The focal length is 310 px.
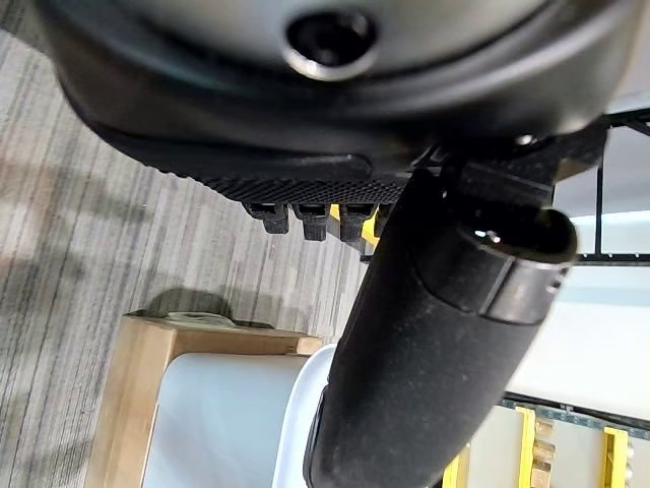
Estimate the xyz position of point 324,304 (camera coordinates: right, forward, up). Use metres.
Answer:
(-0.042, 1.081, -0.161)

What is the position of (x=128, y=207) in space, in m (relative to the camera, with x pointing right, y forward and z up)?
(-0.371, 0.554, 0.091)

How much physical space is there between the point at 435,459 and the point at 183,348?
49.9 centimetres

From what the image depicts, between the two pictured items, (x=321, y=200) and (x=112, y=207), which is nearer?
(x=321, y=200)

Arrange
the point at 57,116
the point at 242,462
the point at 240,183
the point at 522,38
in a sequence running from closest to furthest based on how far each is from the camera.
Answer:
the point at 522,38 < the point at 240,183 < the point at 242,462 < the point at 57,116

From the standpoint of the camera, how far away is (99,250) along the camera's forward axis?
0.52 meters

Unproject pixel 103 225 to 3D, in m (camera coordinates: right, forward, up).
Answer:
(-0.394, 0.524, 0.057)

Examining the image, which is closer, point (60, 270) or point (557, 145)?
point (557, 145)

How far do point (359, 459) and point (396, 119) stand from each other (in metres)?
0.09

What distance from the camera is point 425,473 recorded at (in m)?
0.08

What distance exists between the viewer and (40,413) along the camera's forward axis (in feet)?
1.51

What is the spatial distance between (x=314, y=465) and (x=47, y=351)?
0.57 m

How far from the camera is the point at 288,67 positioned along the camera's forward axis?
0.05 meters

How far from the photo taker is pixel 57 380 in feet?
1.56

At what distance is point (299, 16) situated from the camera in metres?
0.04

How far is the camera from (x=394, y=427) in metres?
0.08

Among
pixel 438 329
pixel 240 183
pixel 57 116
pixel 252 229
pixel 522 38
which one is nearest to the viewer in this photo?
pixel 522 38

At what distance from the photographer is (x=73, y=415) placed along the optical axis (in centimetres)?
49.3

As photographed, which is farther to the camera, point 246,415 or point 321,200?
point 246,415

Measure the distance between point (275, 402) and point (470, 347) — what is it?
0.31 metres

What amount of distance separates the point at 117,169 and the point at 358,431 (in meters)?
0.63

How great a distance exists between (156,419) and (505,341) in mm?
552

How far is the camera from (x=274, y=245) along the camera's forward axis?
86.2 centimetres
